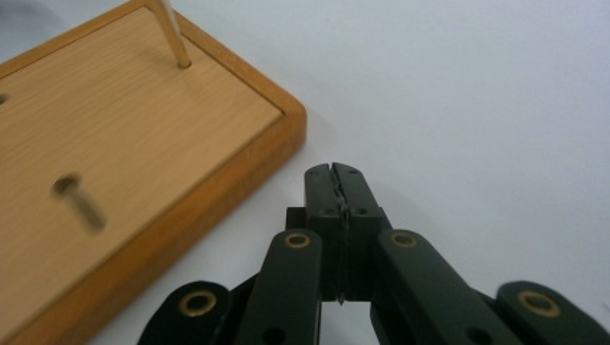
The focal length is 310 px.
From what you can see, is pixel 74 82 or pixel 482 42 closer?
pixel 74 82

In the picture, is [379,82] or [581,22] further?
[581,22]

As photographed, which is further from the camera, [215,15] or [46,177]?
[215,15]

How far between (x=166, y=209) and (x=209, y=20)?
13.2 cm

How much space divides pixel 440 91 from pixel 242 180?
11.5 centimetres

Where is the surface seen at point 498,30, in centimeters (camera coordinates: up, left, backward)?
(8.6, -11.8, -18.9)

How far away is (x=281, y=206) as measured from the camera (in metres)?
0.131

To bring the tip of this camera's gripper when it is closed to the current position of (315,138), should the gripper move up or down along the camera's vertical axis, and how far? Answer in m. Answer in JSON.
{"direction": "up", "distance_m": 0.022}

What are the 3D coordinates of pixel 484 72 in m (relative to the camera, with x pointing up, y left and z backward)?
(0.055, -0.099, -0.171)

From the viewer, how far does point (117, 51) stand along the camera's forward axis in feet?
0.471

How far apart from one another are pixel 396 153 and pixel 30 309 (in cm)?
14.3

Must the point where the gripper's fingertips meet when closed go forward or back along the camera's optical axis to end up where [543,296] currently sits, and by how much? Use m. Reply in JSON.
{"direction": "back", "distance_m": 0.056}

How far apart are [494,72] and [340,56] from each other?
0.085 metres

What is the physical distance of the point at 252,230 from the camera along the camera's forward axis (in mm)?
126

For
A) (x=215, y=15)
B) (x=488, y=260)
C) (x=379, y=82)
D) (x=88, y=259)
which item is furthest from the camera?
(x=215, y=15)

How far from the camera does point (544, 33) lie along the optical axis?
18.8 cm

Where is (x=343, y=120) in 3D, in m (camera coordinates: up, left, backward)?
(0.026, -0.019, -0.153)

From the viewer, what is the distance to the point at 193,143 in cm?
12.0

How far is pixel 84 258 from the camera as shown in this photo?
99 mm

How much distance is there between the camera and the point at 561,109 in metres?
0.160

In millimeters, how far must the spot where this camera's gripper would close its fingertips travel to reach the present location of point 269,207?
31

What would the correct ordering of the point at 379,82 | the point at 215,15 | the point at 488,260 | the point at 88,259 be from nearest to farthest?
the point at 88,259 < the point at 488,260 < the point at 379,82 < the point at 215,15

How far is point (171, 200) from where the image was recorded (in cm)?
10.8

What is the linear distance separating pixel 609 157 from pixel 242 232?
0.172 metres

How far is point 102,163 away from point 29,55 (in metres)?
0.075

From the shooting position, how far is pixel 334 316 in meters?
0.112

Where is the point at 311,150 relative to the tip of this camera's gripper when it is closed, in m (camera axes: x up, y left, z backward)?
(0.017, 0.006, -0.032)
